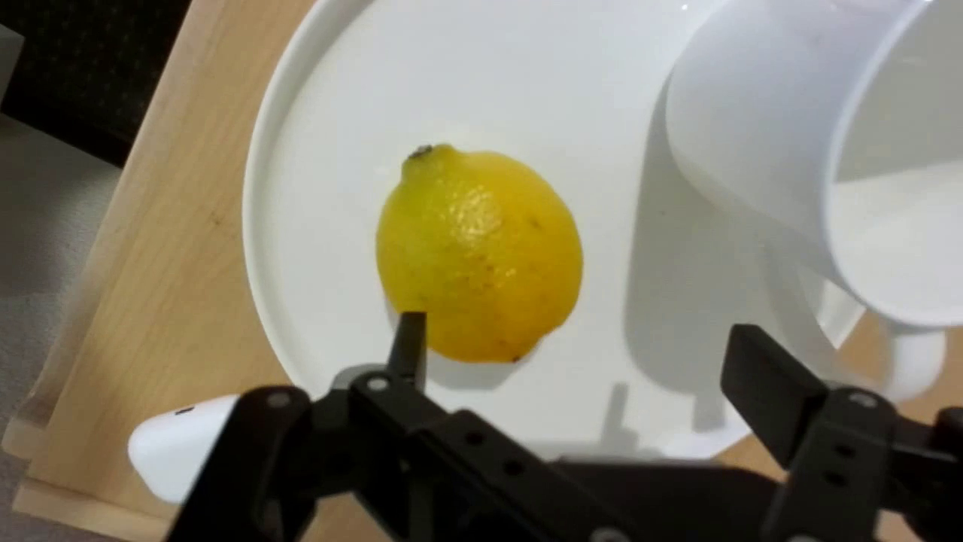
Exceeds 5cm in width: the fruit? yes
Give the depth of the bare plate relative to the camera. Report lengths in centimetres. approximately 21.7cm
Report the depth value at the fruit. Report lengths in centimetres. approximately 16.9cm
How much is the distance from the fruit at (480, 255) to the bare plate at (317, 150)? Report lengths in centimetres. approximately 9.1cm
